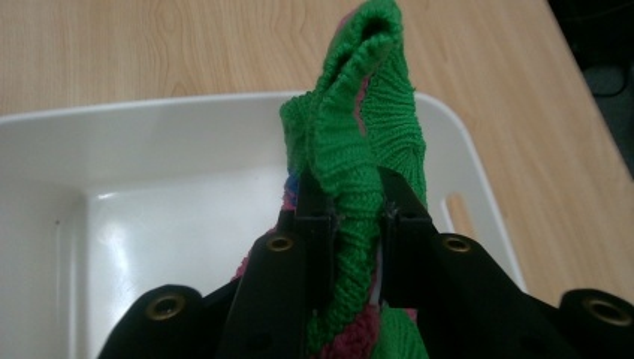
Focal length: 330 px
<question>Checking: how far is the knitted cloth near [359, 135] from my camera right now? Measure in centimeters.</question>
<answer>Estimated at 9.5 cm.</answer>
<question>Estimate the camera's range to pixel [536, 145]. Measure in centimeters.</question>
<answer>Looks like 35.3 cm.</answer>
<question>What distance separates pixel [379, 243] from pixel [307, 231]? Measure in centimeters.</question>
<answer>I'd say 2.1 cm.</answer>
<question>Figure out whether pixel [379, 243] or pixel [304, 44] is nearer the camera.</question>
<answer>It looks like pixel [379, 243] is nearer.</answer>
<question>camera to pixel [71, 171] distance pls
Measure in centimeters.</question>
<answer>Pixel [71, 171] sits about 20.2 cm away.</answer>
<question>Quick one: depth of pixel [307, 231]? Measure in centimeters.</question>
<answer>7.7 cm or so.</answer>
